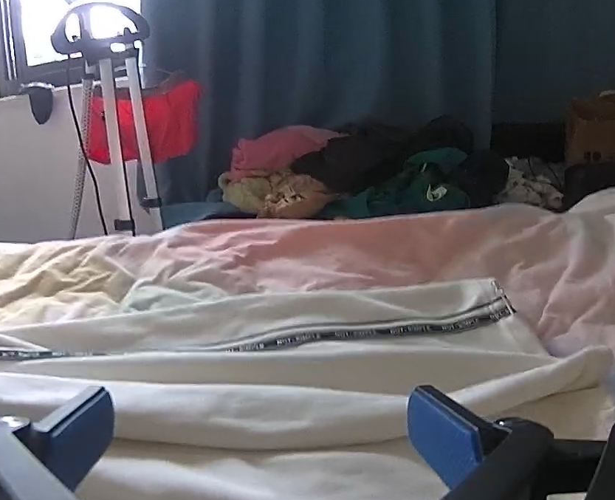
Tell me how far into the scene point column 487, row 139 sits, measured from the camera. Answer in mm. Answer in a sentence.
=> From where the picture was taken, point column 487, row 139 is about 1733 millimetres away.
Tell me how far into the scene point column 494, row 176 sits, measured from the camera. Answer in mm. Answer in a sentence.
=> From where the picture was taken, point column 494, row 176 is about 1399 millimetres away.
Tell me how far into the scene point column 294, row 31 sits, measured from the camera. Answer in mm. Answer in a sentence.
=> From where the picture was taken, point column 294, row 31 is about 1668 millimetres away.
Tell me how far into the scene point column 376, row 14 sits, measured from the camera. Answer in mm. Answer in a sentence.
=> From where the picture was taken, point column 376, row 14 is about 1635 millimetres away.
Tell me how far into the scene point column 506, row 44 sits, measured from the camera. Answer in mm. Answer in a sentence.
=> From where the picture was taken, point column 506, row 44 is about 1695 millimetres away.
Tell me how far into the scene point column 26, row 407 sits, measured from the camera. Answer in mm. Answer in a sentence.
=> From where the picture was taken, point column 26, row 407 is about 389 millimetres away.
